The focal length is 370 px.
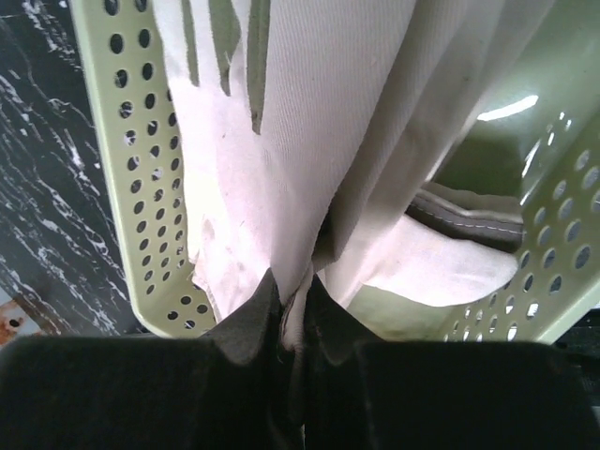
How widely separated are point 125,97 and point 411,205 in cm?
14.1

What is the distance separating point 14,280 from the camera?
1.911 ft

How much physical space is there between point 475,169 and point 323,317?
0.138 m

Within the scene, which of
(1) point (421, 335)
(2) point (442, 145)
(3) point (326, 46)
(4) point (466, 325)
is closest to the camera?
(3) point (326, 46)

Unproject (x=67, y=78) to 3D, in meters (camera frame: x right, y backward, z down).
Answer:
(-0.180, -0.281, -0.116)

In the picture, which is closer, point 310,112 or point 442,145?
point 310,112

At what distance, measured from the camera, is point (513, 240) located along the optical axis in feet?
0.490

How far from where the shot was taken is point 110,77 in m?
0.160

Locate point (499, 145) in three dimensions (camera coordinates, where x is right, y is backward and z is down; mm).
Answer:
(97, -178, -41)

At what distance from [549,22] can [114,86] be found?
0.186 m

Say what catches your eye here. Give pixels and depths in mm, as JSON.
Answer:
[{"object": "basket wall", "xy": [131, 142], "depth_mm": 189}, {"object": "grey cuff", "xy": [468, 220], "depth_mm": 151}]

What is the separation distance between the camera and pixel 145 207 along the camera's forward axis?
0.219 m

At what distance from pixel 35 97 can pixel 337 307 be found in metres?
0.343

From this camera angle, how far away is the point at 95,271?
442 mm

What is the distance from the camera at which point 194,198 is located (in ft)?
0.766

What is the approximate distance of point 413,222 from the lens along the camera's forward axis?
0.509 feet

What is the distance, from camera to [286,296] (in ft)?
0.363

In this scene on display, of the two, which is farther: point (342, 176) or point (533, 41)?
point (533, 41)
